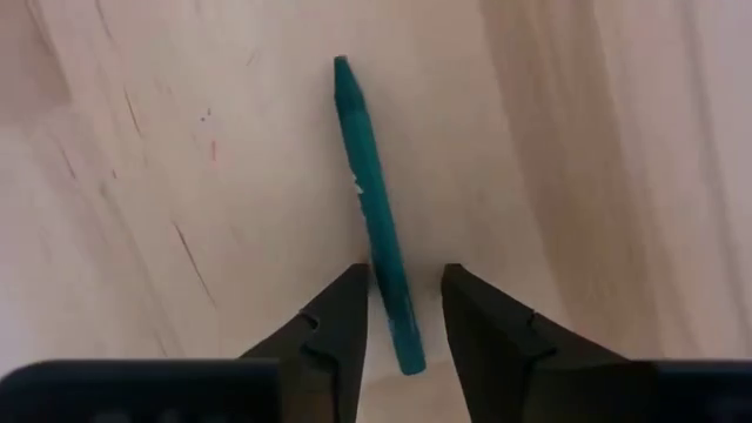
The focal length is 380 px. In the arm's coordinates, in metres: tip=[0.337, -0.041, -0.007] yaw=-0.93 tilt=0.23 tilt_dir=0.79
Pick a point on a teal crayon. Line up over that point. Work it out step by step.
Teal crayon: pixel (374, 212)
Where the gripper would land: (409, 277)
Error right in the picture ≈ -0.010 m
Error up in the picture ≈ 0.020 m
Picture right, in the arm's axes = (cos(yaw), sin(yaw)) = (cos(-0.93), sin(-0.93)) = (0.598, -0.802)
Picture up, in the arm's axes = (-sin(yaw), cos(yaw)) = (0.802, 0.598)
Move = error right * picture right + error up * picture up = -0.010 * (0.598, -0.802) + 0.020 * (0.802, 0.598) = (0.010, 0.020) m
New position = tip + move = (0.337, -0.041) + (0.010, 0.020) = (0.347, -0.021) m
Distance to move = sqrt(0.010^2 + 0.020^2) = 0.022 m
Lined up already (within 0.02 m)? 0.022 >= 0.02, so no
